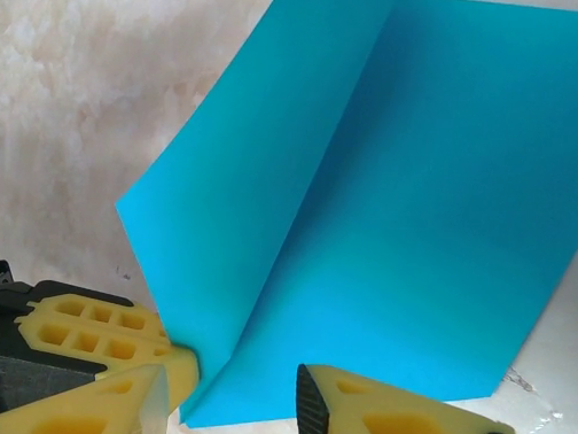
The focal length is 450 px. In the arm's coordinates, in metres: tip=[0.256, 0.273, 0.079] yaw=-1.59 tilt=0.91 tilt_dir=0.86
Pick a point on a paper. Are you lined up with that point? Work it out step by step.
Paper: pixel (418, 263)
Where the gripper would land if it went straight down: (387, 339)
Error right in the picture: about 0.011 m
Error up in the picture: about 0.024 m
Picture right, in the arm's axes = (cos(yaw), sin(yaw)) = (cos(-1.59), sin(-1.59)) = (-0.019, -1.000)
Picture up, in the arm's axes = (-sin(yaw), cos(yaw)) = (1.000, -0.019)
Move = error right * picture right + error up * picture up = 0.011 * (-0.019, -1.000) + 0.024 * (1.000, -0.019) = (0.024, -0.011) m
Target = tip + move = (0.256, 0.273) + (0.024, -0.011) = (0.280, 0.262) m
Length of the move = sqrt(0.024^2 + (-0.011)^2) = 0.026 m
Lined up (within 0.02 m)? 0.026 >= 0.02, so no
